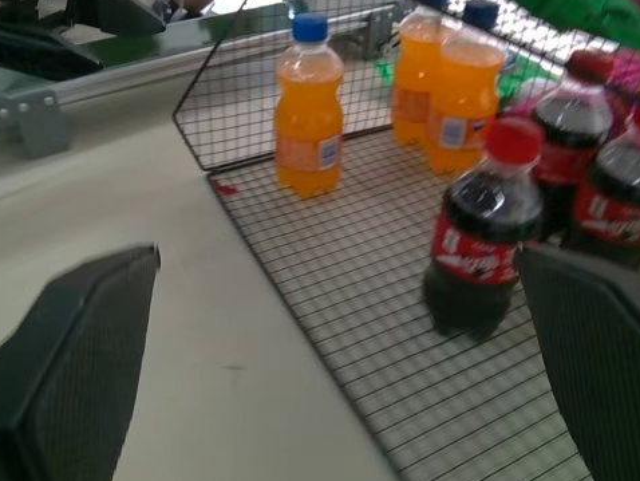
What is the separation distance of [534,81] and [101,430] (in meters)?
0.506

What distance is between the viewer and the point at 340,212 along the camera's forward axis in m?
0.488

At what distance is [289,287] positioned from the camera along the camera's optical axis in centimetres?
41.6

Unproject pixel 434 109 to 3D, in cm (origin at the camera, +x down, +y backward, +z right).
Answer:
(-12.7, -51.2, 11.0)

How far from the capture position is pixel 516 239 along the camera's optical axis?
12.73 inches

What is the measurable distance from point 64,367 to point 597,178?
37.7 cm

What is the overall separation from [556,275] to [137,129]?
56.4cm

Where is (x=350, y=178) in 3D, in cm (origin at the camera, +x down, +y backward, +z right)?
(-6.1, -52.6, 2.9)

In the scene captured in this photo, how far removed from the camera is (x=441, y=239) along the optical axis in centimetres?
34.9

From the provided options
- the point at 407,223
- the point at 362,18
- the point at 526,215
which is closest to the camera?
the point at 526,215

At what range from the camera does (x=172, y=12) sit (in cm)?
94.6

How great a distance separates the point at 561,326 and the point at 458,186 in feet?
0.830

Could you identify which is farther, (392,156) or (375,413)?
(392,156)

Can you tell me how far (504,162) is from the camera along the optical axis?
307 millimetres

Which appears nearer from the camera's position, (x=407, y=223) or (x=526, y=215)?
(x=526, y=215)

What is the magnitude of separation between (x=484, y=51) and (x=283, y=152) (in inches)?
7.85

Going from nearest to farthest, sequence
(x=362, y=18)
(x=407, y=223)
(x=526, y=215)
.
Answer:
1. (x=526, y=215)
2. (x=407, y=223)
3. (x=362, y=18)

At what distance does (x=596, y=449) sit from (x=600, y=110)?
1.241ft

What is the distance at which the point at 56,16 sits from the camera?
386 millimetres

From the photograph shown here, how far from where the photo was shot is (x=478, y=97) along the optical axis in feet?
1.581

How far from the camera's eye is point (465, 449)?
325 mm

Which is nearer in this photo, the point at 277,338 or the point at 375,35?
the point at 277,338

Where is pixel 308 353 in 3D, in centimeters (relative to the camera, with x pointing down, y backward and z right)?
(7.8, -37.0, -0.8)
